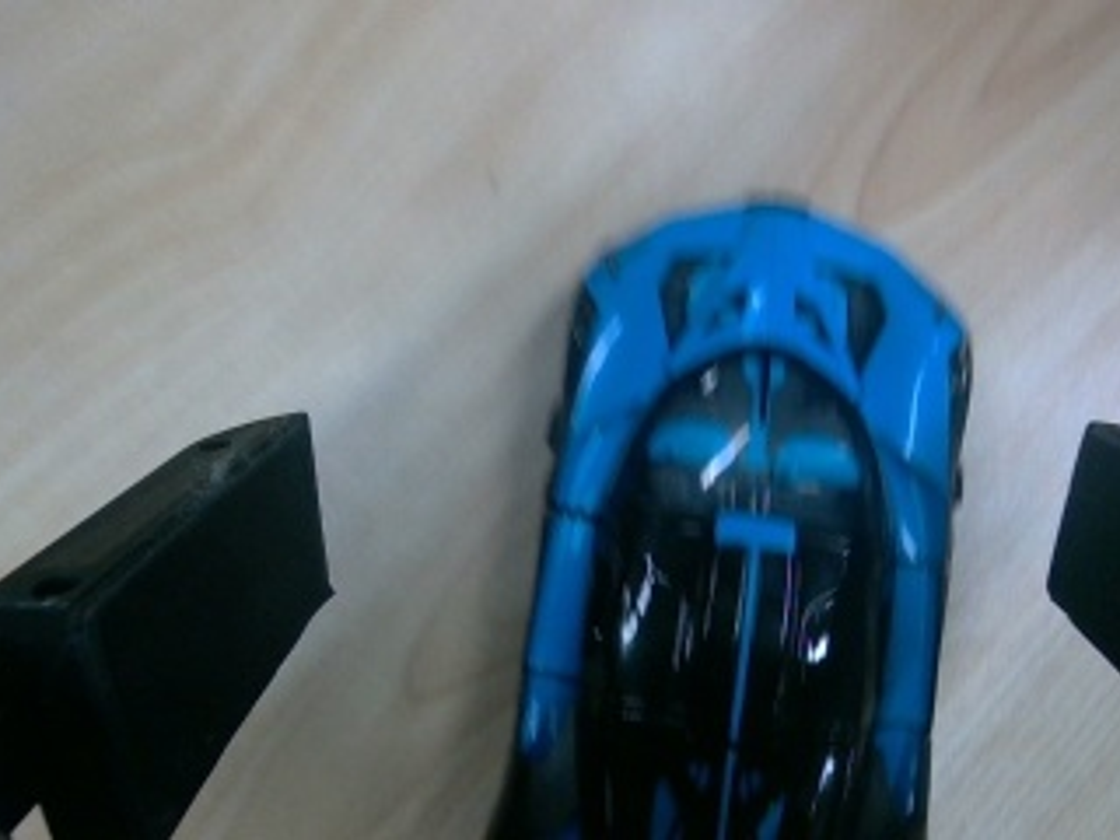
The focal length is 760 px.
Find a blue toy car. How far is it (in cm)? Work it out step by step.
Pixel: (757, 425)
Edges: (551, 511), (947, 551)
Apparent size = sqrt((947 - 551)^2 + (551 - 511)^2) = 398 px
Real size ≈ 6.3 cm
Distance = focal length * real size / apparent size = 760 * 6.3 / 398 = 12.0 cm
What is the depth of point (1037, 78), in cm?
16.2
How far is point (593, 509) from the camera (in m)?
0.123
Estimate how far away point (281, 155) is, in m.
0.166
